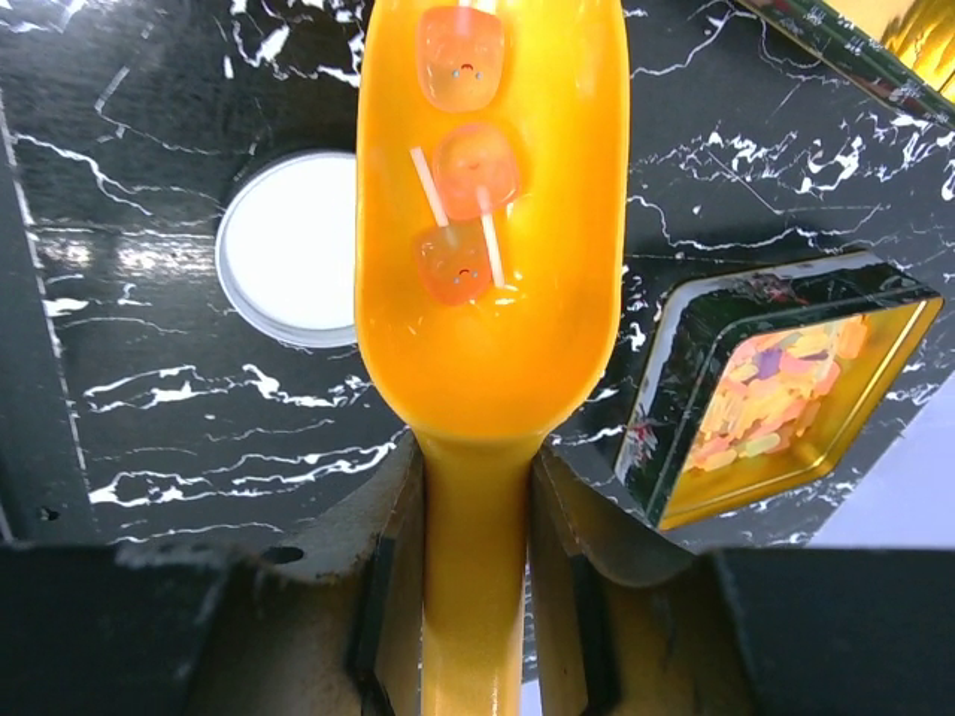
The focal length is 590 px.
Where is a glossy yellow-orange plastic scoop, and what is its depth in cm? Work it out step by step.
Position in the image: (488, 372)
Endpoints: (364, 358), (608, 358)
Size in pixels = 608 - 364 = 244 px
Actual size ≈ 5.0 cm
Depth = focal length · actual size / size in pixels = 590 · 5.0 / 244 = 12.1 cm
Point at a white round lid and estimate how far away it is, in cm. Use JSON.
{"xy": [287, 230], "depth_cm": 22.7}
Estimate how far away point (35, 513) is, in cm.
26.8
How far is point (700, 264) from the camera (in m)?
0.331
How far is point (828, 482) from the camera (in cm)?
61.2
